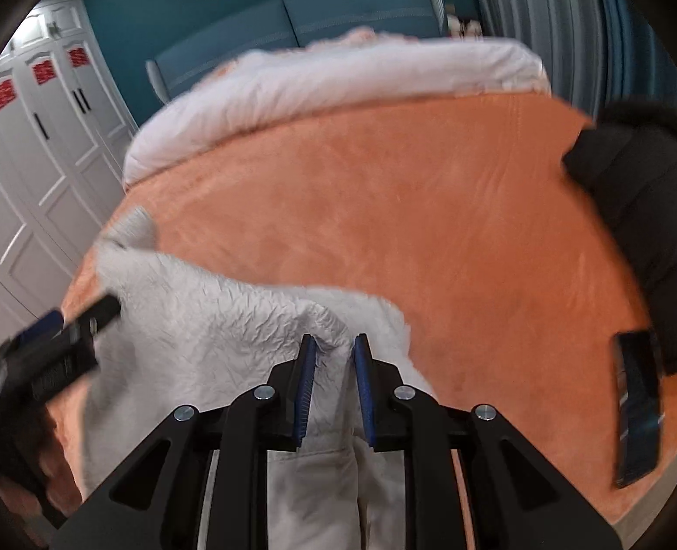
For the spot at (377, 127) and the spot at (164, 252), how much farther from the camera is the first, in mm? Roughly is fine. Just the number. 90
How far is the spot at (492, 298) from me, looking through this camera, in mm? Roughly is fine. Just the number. 229
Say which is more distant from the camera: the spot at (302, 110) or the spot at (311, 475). spot at (302, 110)
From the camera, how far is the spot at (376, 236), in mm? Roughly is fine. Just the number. 318
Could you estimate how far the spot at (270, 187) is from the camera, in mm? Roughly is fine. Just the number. 461
